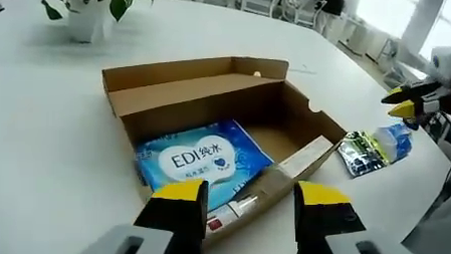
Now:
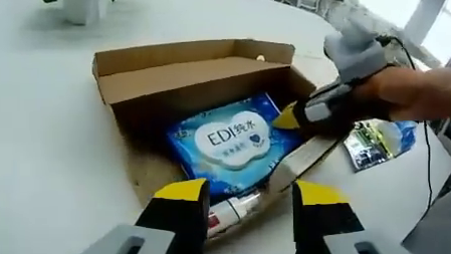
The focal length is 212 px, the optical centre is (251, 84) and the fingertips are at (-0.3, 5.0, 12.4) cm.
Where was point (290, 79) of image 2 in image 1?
[284, 93]
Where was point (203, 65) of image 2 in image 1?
[205, 81]
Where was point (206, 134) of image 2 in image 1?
[206, 145]
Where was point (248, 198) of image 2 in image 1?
[246, 201]
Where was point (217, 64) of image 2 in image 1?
[217, 80]
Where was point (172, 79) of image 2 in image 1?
[176, 94]
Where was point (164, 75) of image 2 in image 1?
[169, 90]
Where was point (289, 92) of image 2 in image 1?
[283, 105]
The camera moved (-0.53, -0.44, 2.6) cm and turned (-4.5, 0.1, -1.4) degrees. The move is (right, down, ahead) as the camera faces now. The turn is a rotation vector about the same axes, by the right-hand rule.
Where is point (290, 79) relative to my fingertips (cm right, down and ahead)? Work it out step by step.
Match in image 1: (284, 93)
Lens distortion: small
Corrected for the turn = (284, 93) rotated by (4.5, -0.1, 1.4) degrees = (284, 77)
Parallax in x = 284 - 290 = -6 px, too small to triangulate
Estimated depth: about 36.1 cm
Right of the camera: about 6.7 cm
Down from the camera: about -0.7 cm
Offset = (right, down, depth) - fingertips = (6.7, -0.7, 36.1) - (-0.3, 5.0, 12.4) = (7.0, -5.7, 23.7) cm
Between the fingers? no
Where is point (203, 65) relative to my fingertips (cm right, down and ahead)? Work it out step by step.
Match in image 1: (205, 81)
Lens distortion: small
Corrected for the turn = (205, 81) rotated by (4.5, -0.1, 1.4) degrees = (205, 63)
Parallax in x = 205 - 203 = 2 px, too small to triangulate
Estimated depth: about 35.2 cm
Right of the camera: about -8.2 cm
Down from the camera: about -3.1 cm
Offset = (right, down, depth) - fingertips = (-8.2, -3.1, 35.2) - (-0.3, 5.0, 12.4) = (-7.9, -8.1, 22.8) cm
Between the fingers? no
